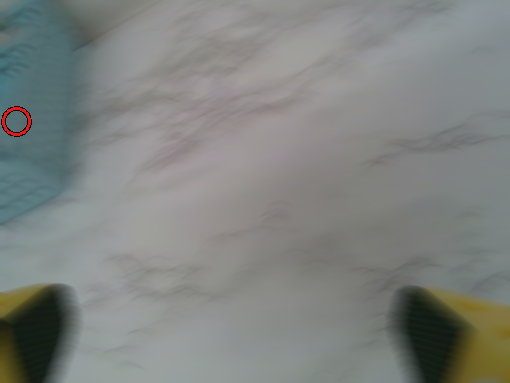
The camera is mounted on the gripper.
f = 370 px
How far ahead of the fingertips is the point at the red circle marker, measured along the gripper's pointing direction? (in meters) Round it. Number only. 0.23
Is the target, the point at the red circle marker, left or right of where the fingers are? left
